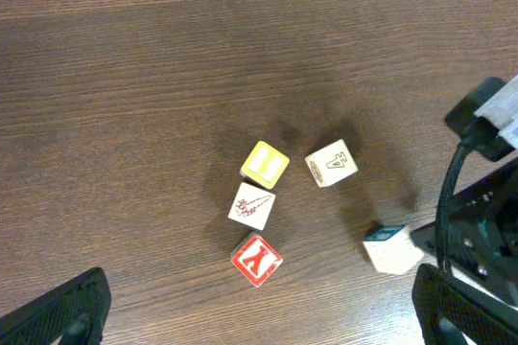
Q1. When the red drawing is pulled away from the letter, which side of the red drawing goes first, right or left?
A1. Left

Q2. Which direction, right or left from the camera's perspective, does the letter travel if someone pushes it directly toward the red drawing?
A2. Left

